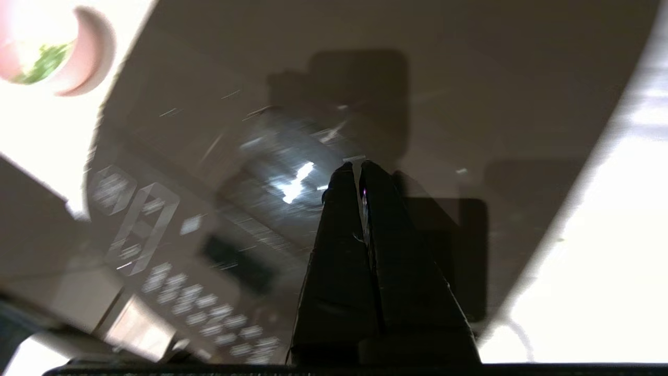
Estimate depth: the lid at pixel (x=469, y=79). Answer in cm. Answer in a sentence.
The photo places the lid at pixel (x=469, y=79) at a depth of 14.2 cm.
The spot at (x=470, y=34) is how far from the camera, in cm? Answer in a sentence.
Looking through the camera, the spot at (x=470, y=34) is about 14.3 cm away.
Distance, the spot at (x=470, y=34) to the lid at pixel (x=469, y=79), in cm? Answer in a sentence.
The real-world distance between the spot at (x=470, y=34) and the lid at pixel (x=469, y=79) is approximately 1.9 cm.
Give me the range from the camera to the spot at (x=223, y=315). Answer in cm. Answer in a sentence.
From where the picture was taken, the spot at (x=223, y=315) is about 16.6 cm away.
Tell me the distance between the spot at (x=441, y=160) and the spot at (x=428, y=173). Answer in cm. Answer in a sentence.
The Euclidean distance from the spot at (x=441, y=160) to the spot at (x=428, y=173) measures 0.8 cm.
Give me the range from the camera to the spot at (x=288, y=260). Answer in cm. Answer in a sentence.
The distance from the camera to the spot at (x=288, y=260) is 16.0 cm.
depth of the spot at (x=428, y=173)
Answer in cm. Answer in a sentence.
From where the picture was taken, the spot at (x=428, y=173) is about 14.5 cm away.
